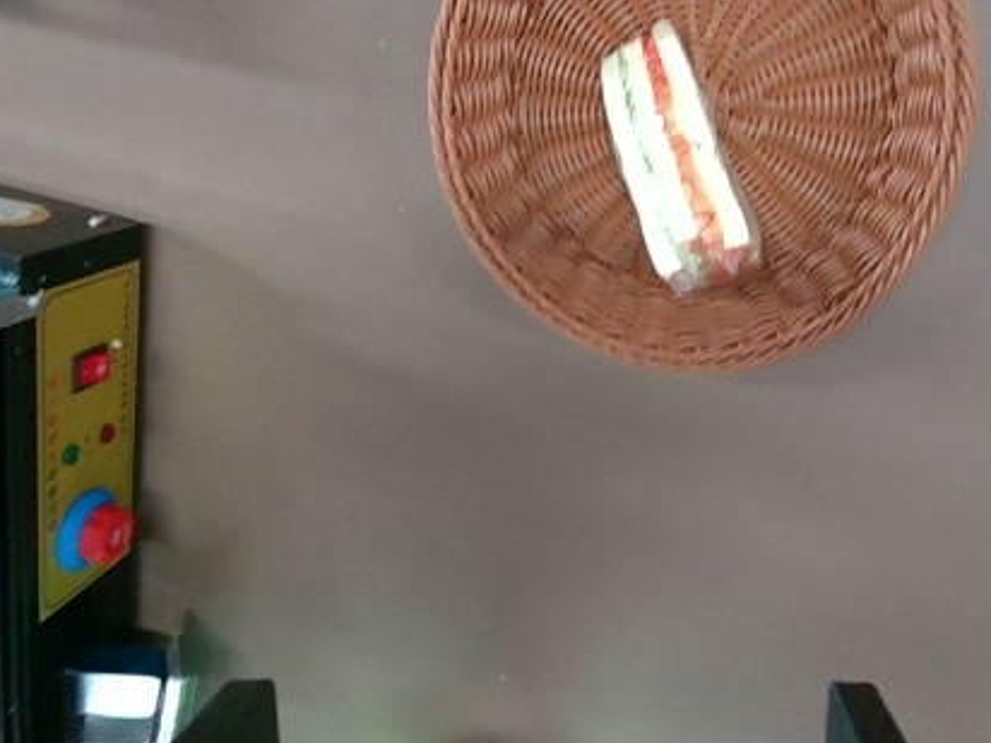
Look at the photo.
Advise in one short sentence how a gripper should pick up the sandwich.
Grip it gently across its narrow width so the soft bread and filling aren't crushed.
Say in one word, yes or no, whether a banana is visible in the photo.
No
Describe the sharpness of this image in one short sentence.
The image is slightly soft and grainy, with fine details a little blurred.
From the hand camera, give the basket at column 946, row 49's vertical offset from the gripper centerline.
up 0.175m
